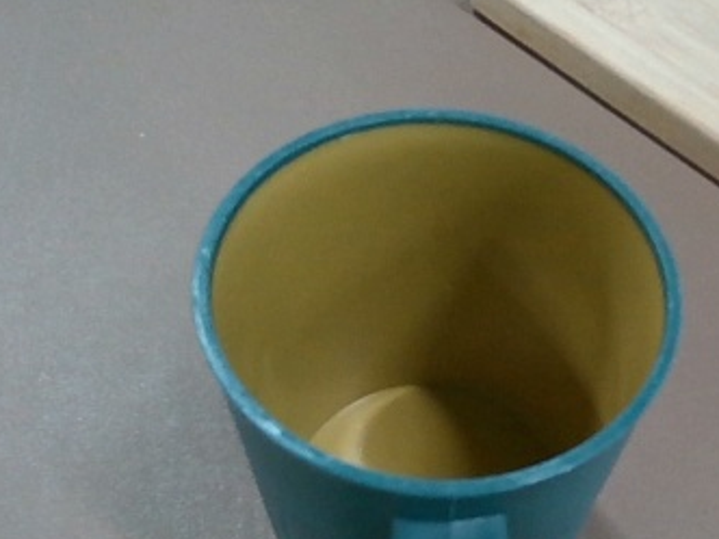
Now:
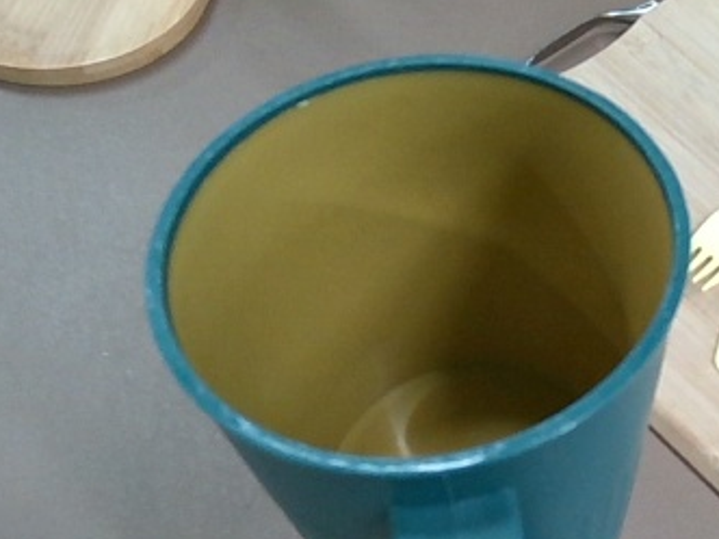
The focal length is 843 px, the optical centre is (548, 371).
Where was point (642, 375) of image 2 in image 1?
moved
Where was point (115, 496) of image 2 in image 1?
[156, 264]
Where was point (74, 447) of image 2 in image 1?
[105, 216]
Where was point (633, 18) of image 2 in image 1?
out of view
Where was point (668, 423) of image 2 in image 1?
out of view
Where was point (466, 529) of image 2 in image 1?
moved
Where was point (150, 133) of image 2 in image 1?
out of view
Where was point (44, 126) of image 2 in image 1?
out of view
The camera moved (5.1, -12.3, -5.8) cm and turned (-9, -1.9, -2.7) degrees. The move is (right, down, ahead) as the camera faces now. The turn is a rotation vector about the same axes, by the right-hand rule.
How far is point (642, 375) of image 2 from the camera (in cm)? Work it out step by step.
Same point in image 1: it moved, so can't triangulate
Depth ~ 13.1 cm
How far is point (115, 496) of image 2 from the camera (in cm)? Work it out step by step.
Same point in image 1: (156, 264)
Lens distortion: small
Without the rotation = (156, 264) rotated by (9, 1.9, 2.7) degrees = (185, 110)
Parallax in y = 110 - 496 = -386 px
Pixels from centre = 110 - 371 = -261 px
Depth = (focal length * move down - pixels from centre * move ahead) / parallax = (843 * (-12.3) - (-261) * (-5.8)) / (-386) = (-10368.9 - 1513.8) / (-386) = -11882.7 / (-386) = 30.8 cm
